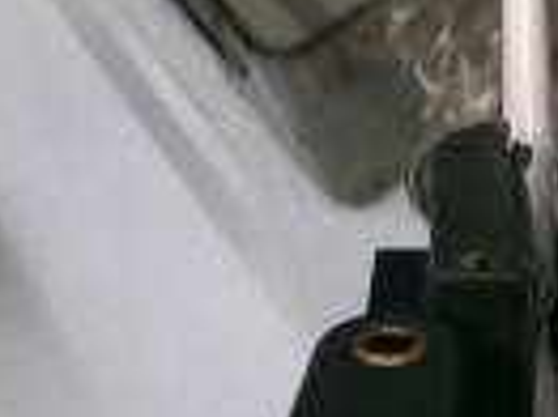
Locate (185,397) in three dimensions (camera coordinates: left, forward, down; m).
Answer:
(0.022, 0.251, 0.048)

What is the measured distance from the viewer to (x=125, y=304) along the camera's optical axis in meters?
0.270

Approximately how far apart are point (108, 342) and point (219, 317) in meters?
0.031

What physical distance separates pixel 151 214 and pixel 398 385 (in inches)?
8.66

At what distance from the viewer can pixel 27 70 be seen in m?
0.321

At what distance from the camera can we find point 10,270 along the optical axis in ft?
0.939

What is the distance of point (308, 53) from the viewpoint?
194mm

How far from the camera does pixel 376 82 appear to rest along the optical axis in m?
0.213

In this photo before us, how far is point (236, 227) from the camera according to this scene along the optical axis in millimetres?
269

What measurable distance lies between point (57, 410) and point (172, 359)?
32 mm

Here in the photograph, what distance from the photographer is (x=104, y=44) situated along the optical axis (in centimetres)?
31.7

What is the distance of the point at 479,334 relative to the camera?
73 mm

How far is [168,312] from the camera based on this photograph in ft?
0.866

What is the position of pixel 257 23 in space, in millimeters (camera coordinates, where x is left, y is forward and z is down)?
(6, 302, -60)

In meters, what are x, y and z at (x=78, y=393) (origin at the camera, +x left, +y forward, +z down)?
(0.051, 0.262, 0.048)
